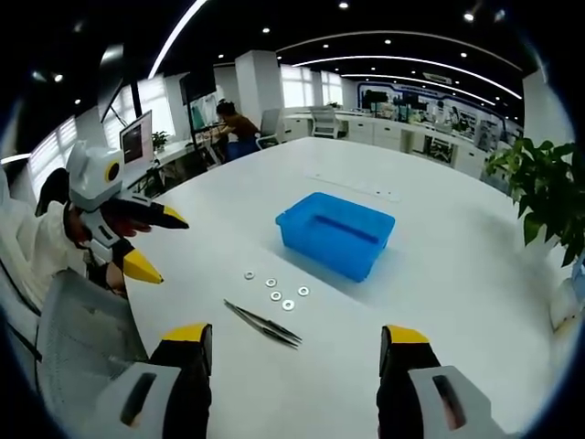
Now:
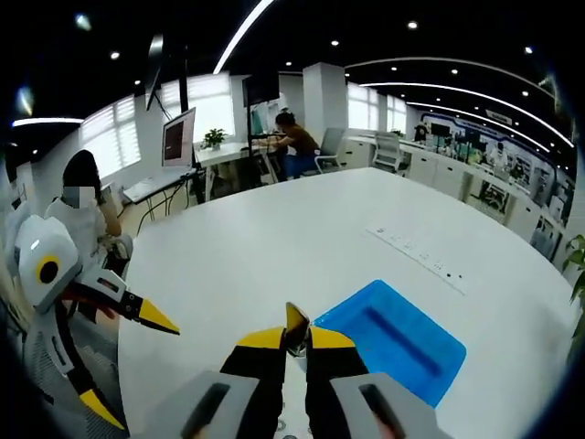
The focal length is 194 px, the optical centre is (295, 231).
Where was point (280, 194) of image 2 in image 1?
[230, 169]
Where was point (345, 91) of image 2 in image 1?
[278, 73]
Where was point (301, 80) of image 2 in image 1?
[234, 69]
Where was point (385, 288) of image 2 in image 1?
[324, 197]
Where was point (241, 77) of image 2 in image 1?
[177, 77]
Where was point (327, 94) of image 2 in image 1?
[261, 79]
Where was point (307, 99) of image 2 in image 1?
[241, 87]
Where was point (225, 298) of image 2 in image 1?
[210, 237]
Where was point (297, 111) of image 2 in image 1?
[234, 99]
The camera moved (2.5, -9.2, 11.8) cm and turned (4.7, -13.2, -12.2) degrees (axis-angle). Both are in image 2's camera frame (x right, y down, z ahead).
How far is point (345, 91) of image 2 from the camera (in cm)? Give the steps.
In image 1: (278, 73)
Lens distortion: too large to triangulate
Depth by eye ≈ 319.2 cm
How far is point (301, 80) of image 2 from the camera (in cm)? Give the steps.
In image 1: (234, 69)
Lens distortion: too large to triangulate
Depth by eye ≈ 334.8 cm
